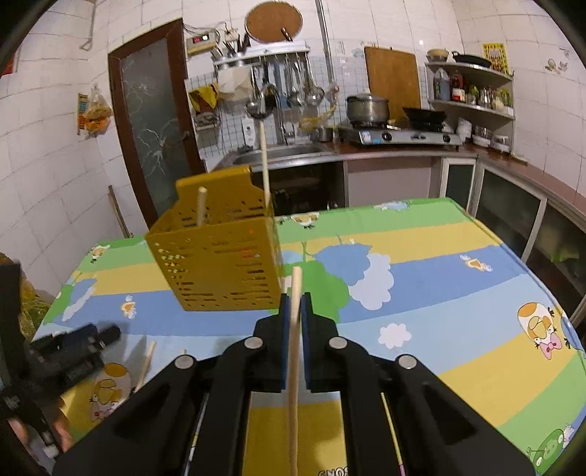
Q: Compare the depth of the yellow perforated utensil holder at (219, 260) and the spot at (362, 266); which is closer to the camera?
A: The yellow perforated utensil holder at (219, 260) is nearer.
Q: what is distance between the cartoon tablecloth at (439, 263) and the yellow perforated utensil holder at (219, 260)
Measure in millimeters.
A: It's about 322 millimeters.
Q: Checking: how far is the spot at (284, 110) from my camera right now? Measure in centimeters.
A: Somewhere near 122.6 centimeters.
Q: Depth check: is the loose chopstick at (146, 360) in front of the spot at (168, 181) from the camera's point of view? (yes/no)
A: yes
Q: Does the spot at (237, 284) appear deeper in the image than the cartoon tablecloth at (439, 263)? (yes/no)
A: no
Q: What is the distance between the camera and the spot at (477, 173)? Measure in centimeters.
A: Estimated at 100.1 centimeters.
